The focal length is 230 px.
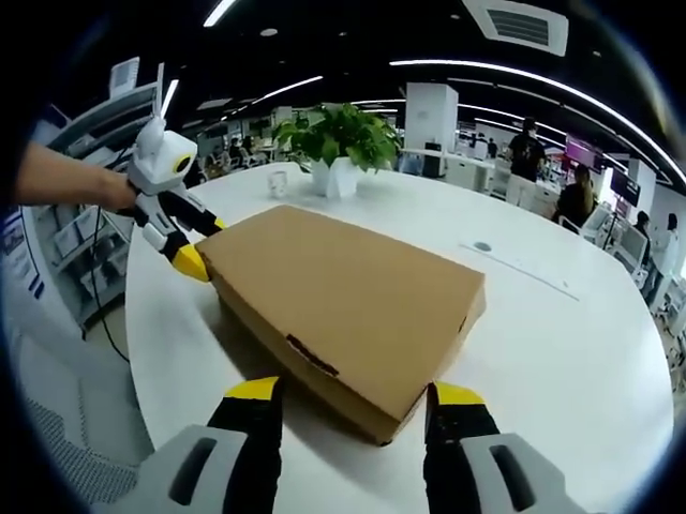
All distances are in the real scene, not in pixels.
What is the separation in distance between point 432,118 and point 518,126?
104.66 inches

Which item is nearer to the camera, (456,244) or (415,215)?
(456,244)

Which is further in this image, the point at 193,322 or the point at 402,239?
the point at 402,239

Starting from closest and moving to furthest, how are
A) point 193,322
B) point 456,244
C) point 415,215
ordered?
point 193,322 < point 456,244 < point 415,215

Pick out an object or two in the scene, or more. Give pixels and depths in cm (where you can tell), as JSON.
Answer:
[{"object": "potted plant", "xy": [338, 139], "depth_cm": 52.3}, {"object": "cable port", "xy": [482, 245]}, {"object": "small cup", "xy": [279, 182], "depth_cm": 66.1}, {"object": "flat brown cardboard shoe box", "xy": [343, 295], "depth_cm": 15.1}]

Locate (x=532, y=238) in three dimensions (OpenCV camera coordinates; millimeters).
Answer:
(504, -105, 480)

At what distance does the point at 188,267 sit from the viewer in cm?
18.8

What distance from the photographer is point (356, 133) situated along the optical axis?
52.5 centimetres

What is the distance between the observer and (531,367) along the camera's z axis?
0.612ft

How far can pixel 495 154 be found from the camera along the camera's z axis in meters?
4.34

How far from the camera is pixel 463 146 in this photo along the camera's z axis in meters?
4.23

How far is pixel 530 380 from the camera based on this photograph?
173mm

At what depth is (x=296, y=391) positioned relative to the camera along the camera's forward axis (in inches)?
7.35

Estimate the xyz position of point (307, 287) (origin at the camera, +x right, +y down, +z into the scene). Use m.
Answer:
(-0.032, 0.008, 0.159)

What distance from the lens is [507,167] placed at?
209.5 cm

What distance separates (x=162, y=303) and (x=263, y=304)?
0.28 m

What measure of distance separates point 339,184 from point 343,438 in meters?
0.63

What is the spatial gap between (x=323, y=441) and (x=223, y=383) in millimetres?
116
